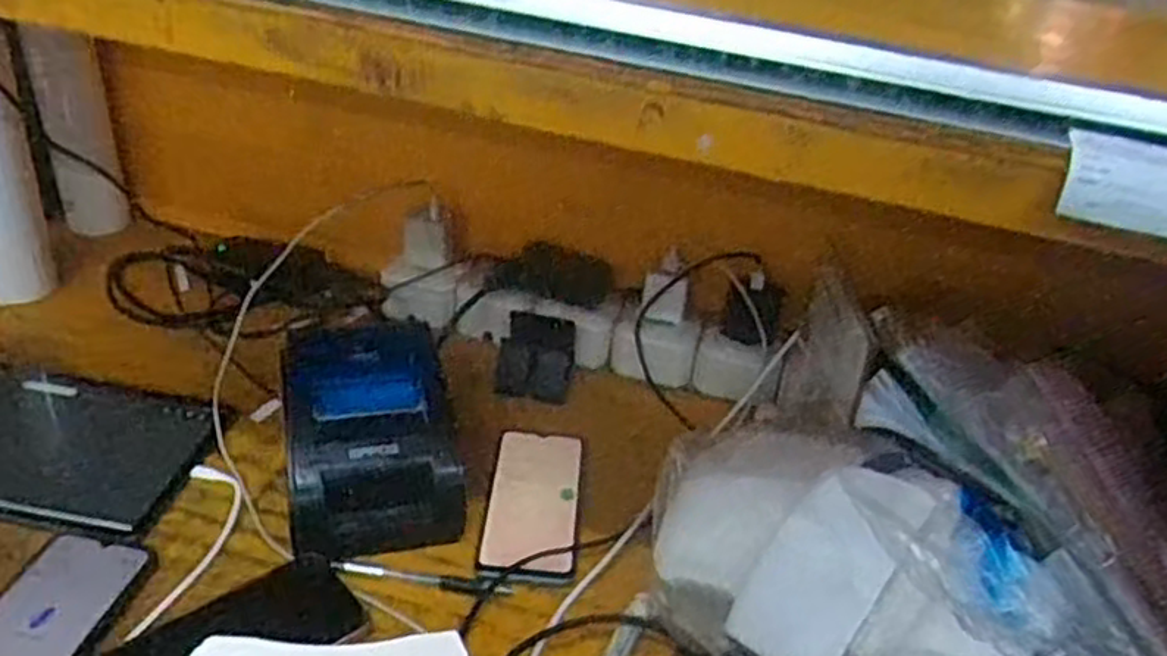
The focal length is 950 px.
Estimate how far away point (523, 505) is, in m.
0.76
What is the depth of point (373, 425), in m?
0.68
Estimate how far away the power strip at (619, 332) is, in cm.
92.2
